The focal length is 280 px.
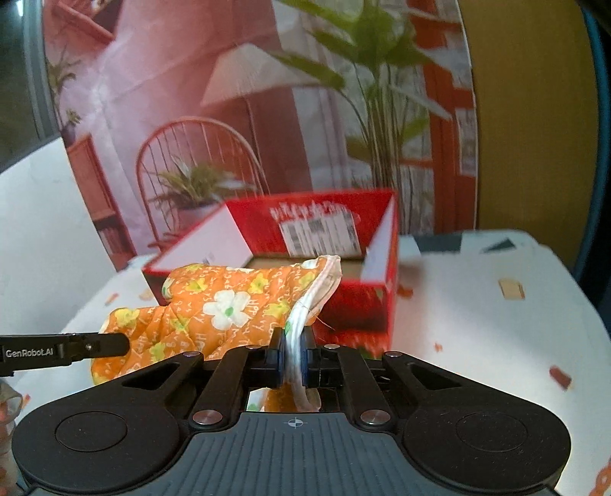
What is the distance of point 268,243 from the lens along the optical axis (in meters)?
0.52

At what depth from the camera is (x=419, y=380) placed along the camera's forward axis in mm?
75

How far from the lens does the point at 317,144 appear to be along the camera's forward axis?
0.59m

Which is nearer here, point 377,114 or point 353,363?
point 353,363

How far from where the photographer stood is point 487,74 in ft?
1.21

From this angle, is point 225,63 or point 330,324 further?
point 225,63

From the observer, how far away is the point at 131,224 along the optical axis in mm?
841

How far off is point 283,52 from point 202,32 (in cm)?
21.0

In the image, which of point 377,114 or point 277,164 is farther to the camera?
point 277,164

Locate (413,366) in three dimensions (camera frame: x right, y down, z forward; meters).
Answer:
(0.038, 0.032, 0.081)

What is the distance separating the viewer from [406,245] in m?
0.50

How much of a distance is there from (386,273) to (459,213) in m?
0.47

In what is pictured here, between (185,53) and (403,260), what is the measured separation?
670 millimetres

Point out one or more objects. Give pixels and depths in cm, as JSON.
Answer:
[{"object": "desk", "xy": [476, 305], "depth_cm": 33.0}, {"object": "open red cardboard box", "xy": [324, 224], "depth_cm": 45.7}]

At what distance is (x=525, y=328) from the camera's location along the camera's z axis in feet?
0.88

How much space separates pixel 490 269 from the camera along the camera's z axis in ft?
1.25

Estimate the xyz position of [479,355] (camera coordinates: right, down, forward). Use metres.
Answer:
(0.216, 0.102, 0.267)

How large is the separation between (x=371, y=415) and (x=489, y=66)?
642 mm
